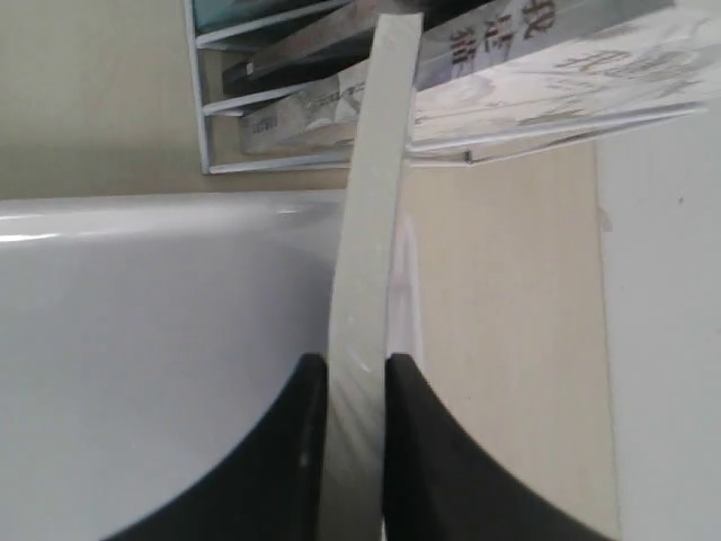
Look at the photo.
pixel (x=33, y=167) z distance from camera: 23 cm
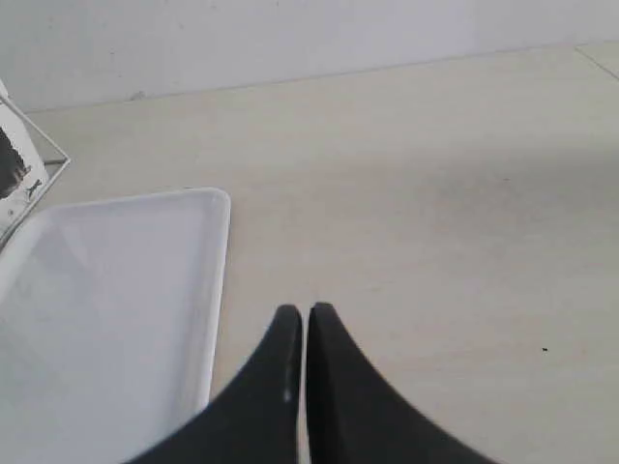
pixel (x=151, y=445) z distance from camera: 27 cm
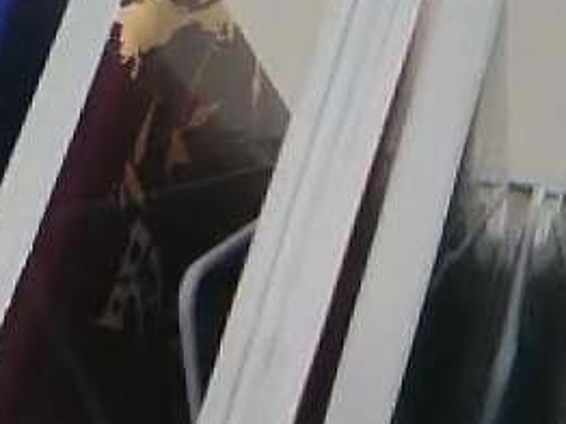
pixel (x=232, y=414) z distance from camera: 17 cm
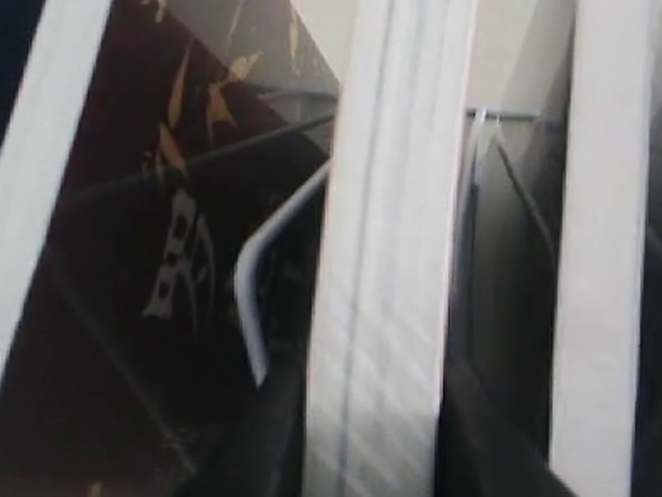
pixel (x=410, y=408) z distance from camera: 10 cm
